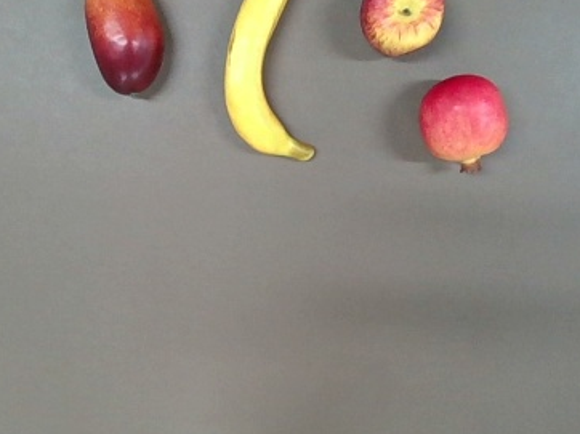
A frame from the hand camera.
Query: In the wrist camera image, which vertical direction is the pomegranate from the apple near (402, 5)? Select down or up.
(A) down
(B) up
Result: A
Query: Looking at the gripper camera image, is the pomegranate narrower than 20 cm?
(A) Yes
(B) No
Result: A
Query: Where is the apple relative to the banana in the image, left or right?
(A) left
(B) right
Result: B
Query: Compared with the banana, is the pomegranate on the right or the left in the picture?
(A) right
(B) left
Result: A
